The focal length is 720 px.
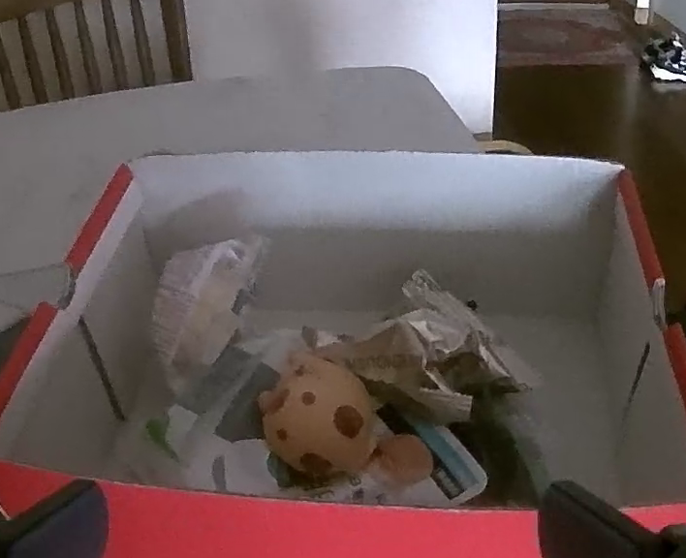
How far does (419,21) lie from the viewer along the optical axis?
4.578ft

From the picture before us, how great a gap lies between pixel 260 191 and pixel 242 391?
0.124m

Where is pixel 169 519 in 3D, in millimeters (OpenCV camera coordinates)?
(-62, 85, 242)

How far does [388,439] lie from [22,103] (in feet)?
4.071

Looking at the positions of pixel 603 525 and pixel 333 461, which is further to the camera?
pixel 333 461

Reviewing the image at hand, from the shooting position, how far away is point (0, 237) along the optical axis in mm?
547

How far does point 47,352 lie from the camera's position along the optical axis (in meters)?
0.293

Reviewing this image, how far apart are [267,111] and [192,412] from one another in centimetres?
41.5

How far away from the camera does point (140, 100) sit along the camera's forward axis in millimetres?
721

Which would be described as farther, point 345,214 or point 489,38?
point 489,38

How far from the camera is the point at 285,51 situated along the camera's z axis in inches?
55.20

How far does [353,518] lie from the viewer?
224 millimetres

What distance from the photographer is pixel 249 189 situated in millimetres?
404

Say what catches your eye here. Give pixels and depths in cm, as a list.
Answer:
- crumpled foil wrapper (440, 353): 32.9 cm
- yellow spotted plush toy (319, 420): 28.6 cm
- red open-topped cardboard box (333, 556): 24.7 cm

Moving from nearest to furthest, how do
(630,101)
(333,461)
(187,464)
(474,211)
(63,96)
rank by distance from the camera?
1. (333,461)
2. (187,464)
3. (474,211)
4. (63,96)
5. (630,101)

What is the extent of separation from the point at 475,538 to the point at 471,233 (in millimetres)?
212

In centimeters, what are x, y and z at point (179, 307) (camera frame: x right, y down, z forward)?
(-7.7, 1.3, 33.6)

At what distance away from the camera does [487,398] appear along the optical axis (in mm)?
345
